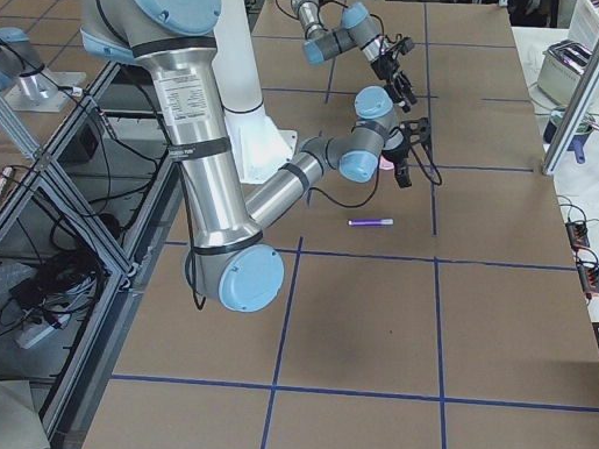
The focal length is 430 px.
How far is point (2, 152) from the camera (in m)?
1.539
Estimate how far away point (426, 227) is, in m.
1.308
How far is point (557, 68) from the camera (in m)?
1.746
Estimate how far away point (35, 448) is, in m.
1.583
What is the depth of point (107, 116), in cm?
188.8
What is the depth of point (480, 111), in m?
1.644
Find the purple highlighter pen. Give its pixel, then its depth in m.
(378, 222), 1.314 m
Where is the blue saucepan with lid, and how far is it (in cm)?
(586, 125), 162.9 cm
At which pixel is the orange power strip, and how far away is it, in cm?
(578, 234), 137.5 cm
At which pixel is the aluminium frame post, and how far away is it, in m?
(598, 75), 1.133 m
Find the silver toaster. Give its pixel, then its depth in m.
(563, 64), 1.746 m
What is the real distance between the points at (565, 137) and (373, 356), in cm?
88.3
